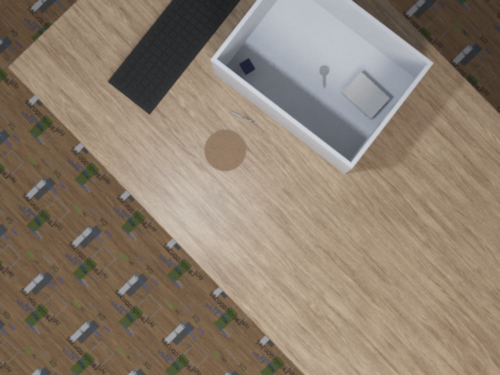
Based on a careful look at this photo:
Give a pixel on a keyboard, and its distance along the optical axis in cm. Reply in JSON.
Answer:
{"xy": [169, 49], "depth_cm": 264.0}

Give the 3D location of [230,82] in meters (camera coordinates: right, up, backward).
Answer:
(-0.045, 0.249, -2.567)

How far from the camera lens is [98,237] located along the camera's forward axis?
3.57 m

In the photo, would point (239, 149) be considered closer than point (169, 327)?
Yes

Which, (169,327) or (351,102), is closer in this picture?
(351,102)

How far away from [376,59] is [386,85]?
6.8 cm

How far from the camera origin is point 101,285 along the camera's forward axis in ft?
11.69

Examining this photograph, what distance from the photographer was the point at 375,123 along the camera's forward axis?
8.662 ft

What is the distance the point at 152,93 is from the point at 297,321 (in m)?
0.66

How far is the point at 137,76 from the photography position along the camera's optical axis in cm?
263.9

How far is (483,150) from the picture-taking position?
8.652 feet

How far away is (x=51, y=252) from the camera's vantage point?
140.53 inches

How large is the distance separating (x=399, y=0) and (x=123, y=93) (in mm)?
1305

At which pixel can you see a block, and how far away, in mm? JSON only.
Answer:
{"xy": [247, 66], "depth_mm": 2620}

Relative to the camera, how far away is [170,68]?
8.666 feet

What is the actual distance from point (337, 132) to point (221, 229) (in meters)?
0.37

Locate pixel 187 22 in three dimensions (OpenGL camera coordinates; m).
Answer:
(-0.153, 0.403, -2.643)

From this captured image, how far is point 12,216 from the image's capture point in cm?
357.6
